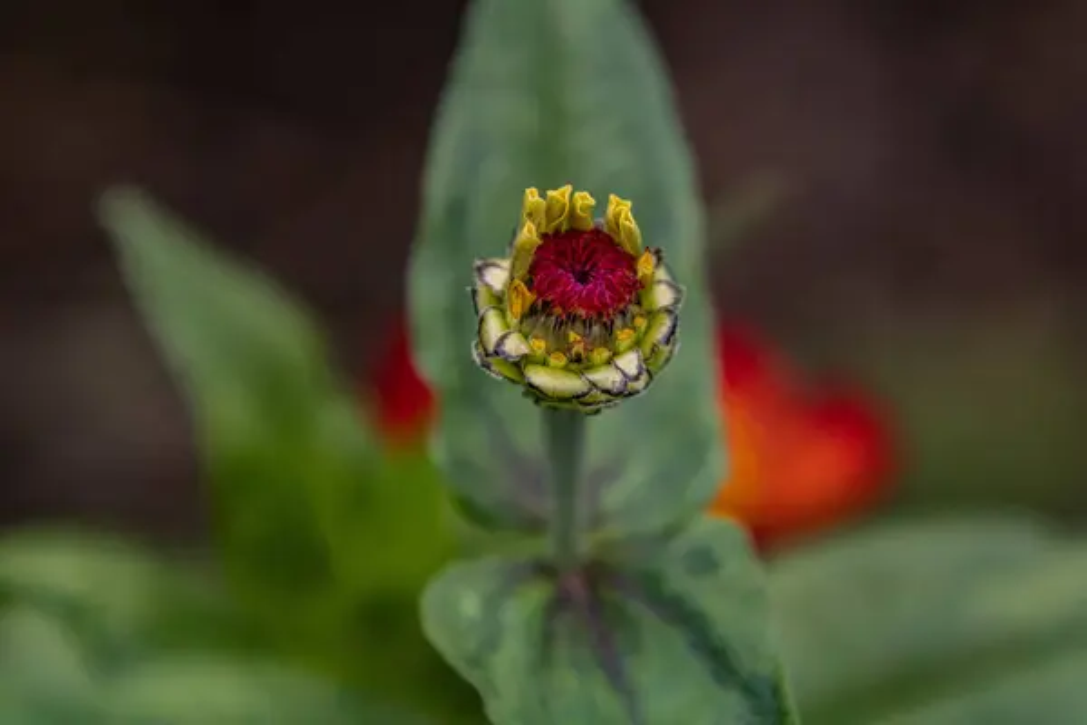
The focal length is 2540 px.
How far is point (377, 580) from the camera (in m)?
0.220
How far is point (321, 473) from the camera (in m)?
0.220
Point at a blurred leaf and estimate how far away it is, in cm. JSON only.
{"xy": [287, 454], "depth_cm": 21.8}
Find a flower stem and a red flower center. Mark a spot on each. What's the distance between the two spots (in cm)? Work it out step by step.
Flower stem: at (566, 483), depth ≈ 17.3 cm
Red flower center: at (584, 274), depth ≈ 16.3 cm
Gap across the image ≈ 1.4 cm
Depth gap = 17.3 - 16.3 = 1.0 cm
Straight-line distance = sqrt(gap across the image^2 + depth gap^2) = sqrt(1.4^2 + 1.0^2) = 1.7 cm
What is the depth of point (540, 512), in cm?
18.4
